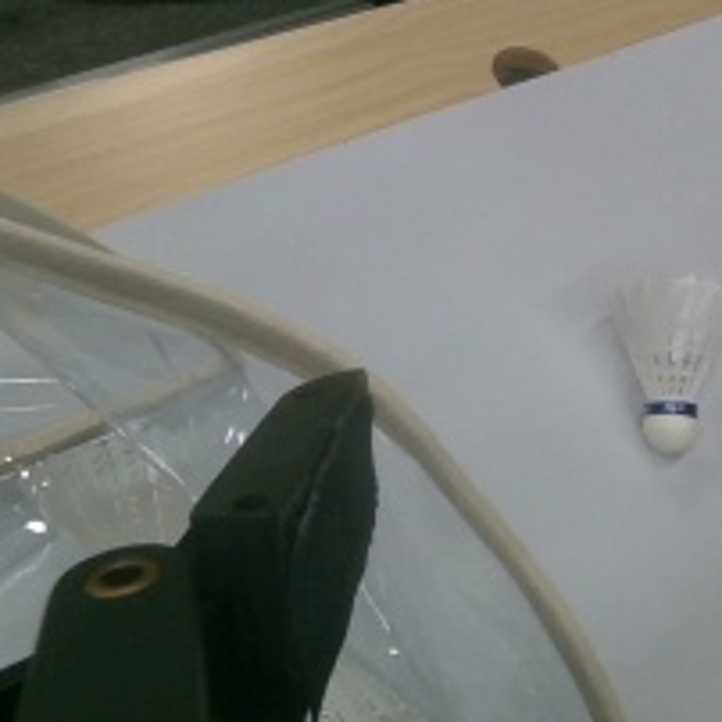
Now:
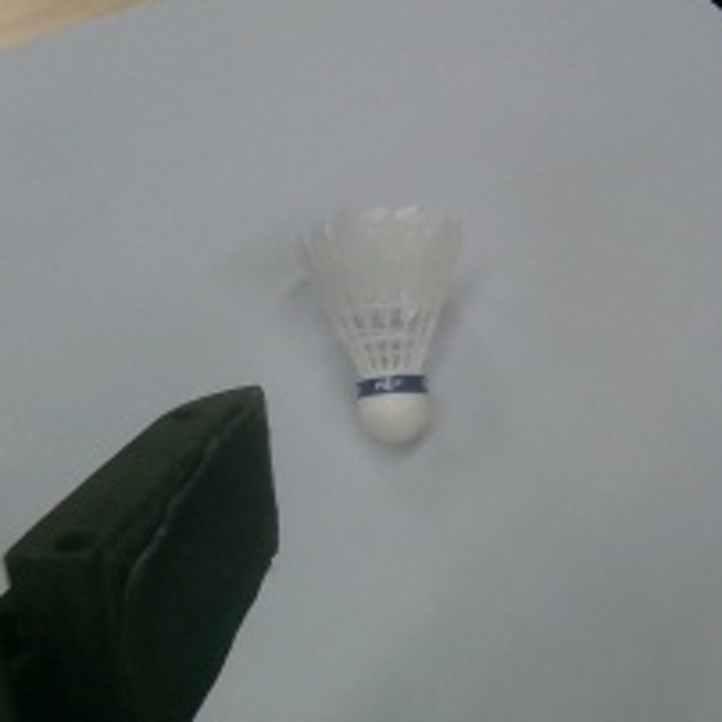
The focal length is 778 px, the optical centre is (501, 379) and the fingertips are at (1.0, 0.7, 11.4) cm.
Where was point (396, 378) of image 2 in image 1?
[678, 404]
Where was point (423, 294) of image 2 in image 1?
[704, 343]
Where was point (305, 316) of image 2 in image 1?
[602, 346]
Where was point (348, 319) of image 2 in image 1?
[649, 357]
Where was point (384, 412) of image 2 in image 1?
[665, 428]
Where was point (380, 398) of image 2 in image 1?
[663, 417]
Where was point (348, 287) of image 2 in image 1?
[653, 333]
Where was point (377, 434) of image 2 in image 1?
[657, 444]
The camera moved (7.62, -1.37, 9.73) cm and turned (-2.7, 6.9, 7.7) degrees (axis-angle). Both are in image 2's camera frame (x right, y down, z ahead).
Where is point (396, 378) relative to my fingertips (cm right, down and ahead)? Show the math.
Same point in image 1: (678, 404)
Lens distortion: small
With the camera's turn undone = (678, 404) rotated by (2.7, -6.9, -7.7) degrees = (581, 350)
Shift in x = 581 - 396 = 185 px
Pixels from centre = 581 - 501 = 80 px
Depth = (focal length * move right - pixels from centre * move ahead) / shift = (778 * 7.62 - 80 * 9.73) / 185 = (5928.36 - 778.4) / 185 = 5149.96 / 185 = 27.8 cm
Right of the camera = (x - centre x) * depth / focal length = (396 - 501) * 27.8 / 778 = -3.8 cm
Down from the camera = (y - centre y) * depth / focal length = (378 - 379) * 27.8 / 778 = 0.0 cm
Offset = (right, down, depth) - fingertips = (-3.8, 0.0, 27.8) - (1.0, 0.7, 11.4) = (-4.8, -0.7, 16.4) cm
Between the fingers? no
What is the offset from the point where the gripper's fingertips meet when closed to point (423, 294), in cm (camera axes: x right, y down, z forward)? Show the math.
Same point in image 1: (704, 343)
Lens distortion: small
With the camera's turn undone = (704, 343) rotated by (2.7, -6.9, -7.7) degrees = (598, 287)
Shift in x = 598 - 423 = 175 px
Pixels from centre = 598 - 501 = 97 px
Depth = (focal length * move right - pixels from centre * move ahead) / shift = (778 * 7.62 - 97 * 9.73) / 175 = (5928.36 - 943.81) / 175 = 4984.55 / 175 = 28.5 cm
Right of the camera = (x - centre x) * depth / focal length = (423 - 501) * 28.5 / 778 = -2.9 cm
Down from the camera = (y - centre y) * depth / focal length = (294 - 379) * 28.5 / 778 = -3.1 cm
Offset = (right, down, depth) - fingertips = (-2.9, -3.1, 28.5) - (1.0, 0.7, 11.4) = (-3.9, -3.8, 17.1) cm
Between the fingers? no
